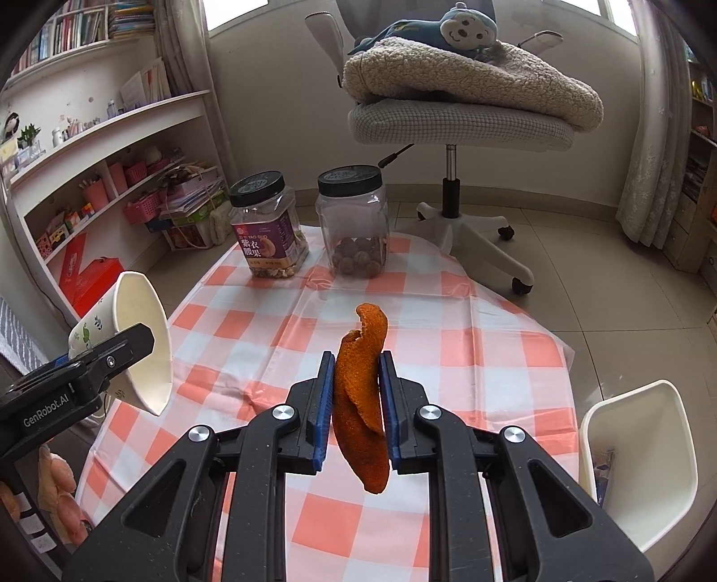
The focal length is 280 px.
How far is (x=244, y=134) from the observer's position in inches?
44.15

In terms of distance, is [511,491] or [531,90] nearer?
[511,491]

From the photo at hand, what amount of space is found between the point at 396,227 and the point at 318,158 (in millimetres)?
512

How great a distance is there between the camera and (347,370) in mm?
109

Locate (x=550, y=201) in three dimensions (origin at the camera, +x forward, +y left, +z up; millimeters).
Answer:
(1044, -923, 443)

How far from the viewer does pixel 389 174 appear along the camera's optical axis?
1201 mm

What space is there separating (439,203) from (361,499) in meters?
1.25

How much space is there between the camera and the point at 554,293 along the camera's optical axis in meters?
0.70

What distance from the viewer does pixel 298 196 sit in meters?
1.34

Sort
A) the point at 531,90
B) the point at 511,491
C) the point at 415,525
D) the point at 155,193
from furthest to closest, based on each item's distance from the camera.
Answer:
the point at 155,193
the point at 531,90
the point at 415,525
the point at 511,491

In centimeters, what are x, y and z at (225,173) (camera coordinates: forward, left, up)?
(119.5, 67.5, 60.5)

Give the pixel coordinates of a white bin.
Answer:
[637,461]

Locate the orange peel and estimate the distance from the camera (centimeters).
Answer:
[363,403], 10.1 centimeters

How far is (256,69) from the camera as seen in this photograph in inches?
35.05

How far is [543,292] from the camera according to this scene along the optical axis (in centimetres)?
70.9

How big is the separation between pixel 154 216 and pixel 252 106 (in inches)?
27.79

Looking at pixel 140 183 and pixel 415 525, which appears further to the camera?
pixel 140 183

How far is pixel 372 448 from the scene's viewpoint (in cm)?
9.6

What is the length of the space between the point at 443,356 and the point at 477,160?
108.1cm
